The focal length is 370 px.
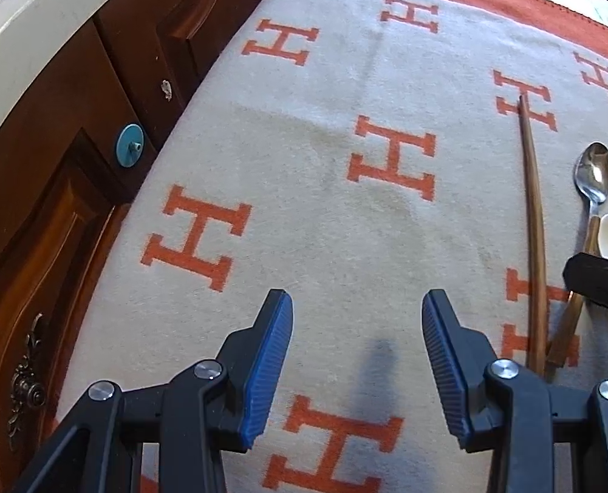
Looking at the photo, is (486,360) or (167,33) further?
(167,33)

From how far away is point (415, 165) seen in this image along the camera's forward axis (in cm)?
18.8

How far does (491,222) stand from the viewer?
0.174 meters

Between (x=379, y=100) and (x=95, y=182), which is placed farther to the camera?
(x=95, y=182)

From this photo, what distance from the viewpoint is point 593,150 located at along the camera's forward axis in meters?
0.177

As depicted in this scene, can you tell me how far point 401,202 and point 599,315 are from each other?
0.125 m

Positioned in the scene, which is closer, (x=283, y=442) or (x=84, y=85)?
(x=283, y=442)

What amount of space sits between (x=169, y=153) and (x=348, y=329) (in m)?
0.134

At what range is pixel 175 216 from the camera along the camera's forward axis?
0.182 m

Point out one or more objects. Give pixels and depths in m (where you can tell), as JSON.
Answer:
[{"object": "orange-and-white H-pattern blanket", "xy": [308, 180], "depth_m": 0.187}, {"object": "brown chopstick", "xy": [534, 210], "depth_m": 0.172}, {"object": "pale countertop", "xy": [34, 16]}]

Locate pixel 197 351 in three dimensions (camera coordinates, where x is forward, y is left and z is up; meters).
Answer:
(0.157, 0.048, -0.047)

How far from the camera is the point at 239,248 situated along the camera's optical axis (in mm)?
175

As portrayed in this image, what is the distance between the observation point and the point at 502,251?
0.550 ft

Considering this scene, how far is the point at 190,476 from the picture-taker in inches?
2.16

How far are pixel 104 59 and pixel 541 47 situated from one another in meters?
0.343

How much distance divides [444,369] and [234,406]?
0.172 ft

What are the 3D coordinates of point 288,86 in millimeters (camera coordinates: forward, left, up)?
(213, 11, 96)

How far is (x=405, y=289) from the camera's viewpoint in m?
0.164
